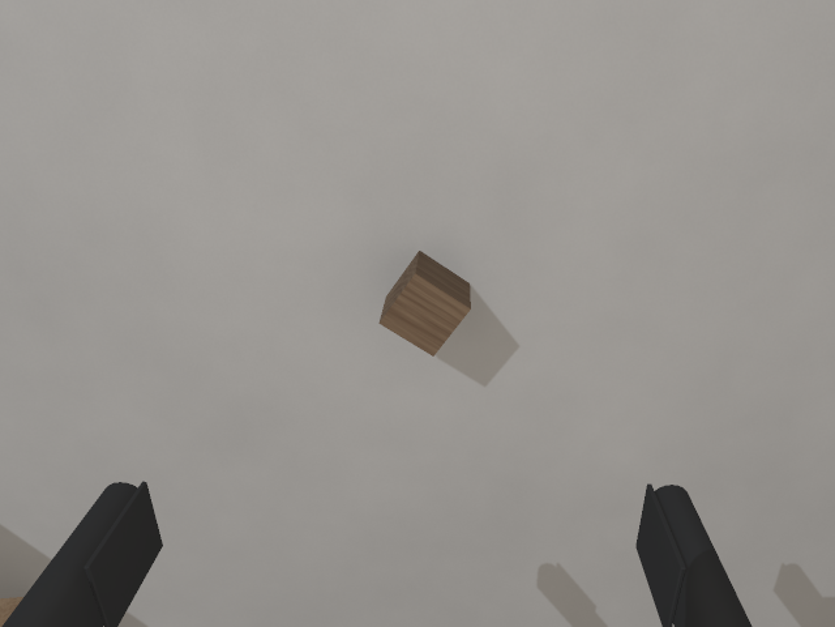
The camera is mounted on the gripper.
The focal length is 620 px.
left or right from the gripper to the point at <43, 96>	left
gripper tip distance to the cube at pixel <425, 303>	0.09m
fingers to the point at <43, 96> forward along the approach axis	0.11m
